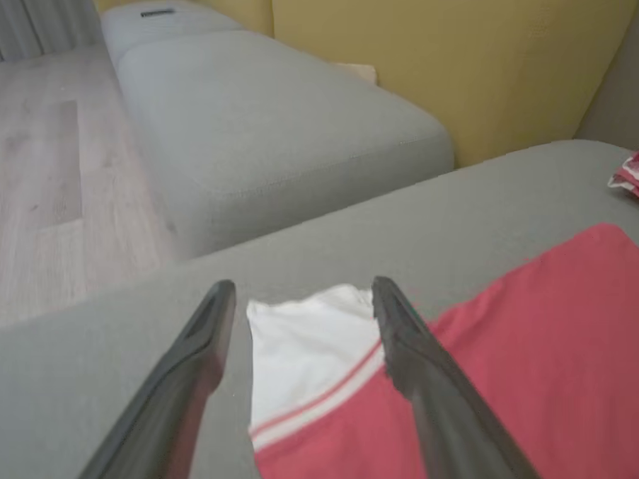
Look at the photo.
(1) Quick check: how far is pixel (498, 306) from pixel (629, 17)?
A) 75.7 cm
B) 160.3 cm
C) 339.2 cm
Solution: A)
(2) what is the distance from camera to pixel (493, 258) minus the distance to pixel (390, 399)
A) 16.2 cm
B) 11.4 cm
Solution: B)
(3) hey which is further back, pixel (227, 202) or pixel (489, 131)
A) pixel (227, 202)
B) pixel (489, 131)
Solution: B)
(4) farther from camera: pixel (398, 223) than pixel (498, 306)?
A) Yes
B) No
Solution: A)
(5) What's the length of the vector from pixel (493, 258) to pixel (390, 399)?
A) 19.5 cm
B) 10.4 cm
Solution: A)
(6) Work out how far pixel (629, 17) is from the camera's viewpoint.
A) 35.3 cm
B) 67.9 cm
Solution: B)
